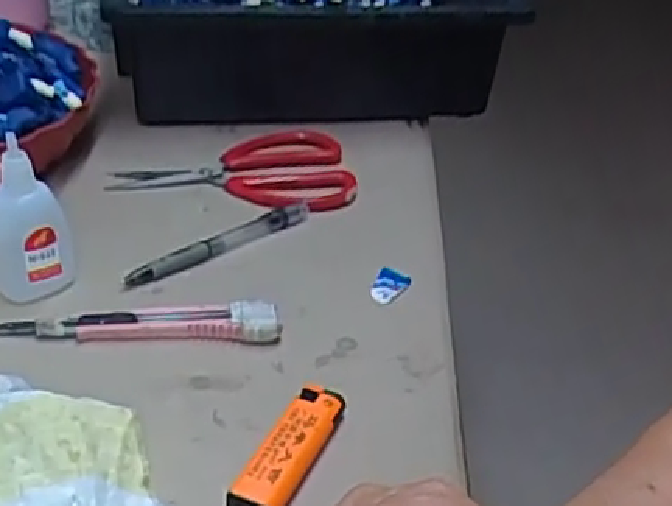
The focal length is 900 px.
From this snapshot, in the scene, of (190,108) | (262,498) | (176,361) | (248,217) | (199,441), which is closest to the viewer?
(262,498)

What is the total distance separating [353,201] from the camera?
0.594 m

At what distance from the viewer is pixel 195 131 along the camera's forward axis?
677mm

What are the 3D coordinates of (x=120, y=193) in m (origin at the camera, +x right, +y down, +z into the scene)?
(-0.140, -0.038, 0.587)

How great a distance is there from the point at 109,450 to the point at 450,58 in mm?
419

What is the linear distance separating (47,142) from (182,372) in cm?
20.6

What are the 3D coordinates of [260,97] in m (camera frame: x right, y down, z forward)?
(-0.054, -0.110, 0.653)

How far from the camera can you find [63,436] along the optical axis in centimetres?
36.9

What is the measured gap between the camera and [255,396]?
1.437ft

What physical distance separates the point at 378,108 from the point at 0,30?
0.277 m

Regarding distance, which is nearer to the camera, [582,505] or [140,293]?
[582,505]

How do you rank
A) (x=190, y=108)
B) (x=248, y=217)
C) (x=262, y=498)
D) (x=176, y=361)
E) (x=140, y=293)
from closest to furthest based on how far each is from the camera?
(x=262, y=498)
(x=176, y=361)
(x=140, y=293)
(x=248, y=217)
(x=190, y=108)

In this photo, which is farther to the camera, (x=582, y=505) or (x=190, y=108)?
(x=190, y=108)

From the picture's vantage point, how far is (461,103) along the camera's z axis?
71.1cm

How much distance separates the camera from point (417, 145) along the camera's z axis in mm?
673

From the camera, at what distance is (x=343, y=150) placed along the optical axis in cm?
63.5

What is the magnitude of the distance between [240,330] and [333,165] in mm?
197

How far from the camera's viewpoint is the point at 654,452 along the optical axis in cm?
36.1

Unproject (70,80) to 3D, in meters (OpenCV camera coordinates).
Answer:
(-0.188, -0.122, 0.647)

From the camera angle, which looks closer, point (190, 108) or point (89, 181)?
point (89, 181)

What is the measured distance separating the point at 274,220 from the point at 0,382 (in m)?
0.215

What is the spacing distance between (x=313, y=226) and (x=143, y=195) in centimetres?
11.5

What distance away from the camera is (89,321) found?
0.463 metres
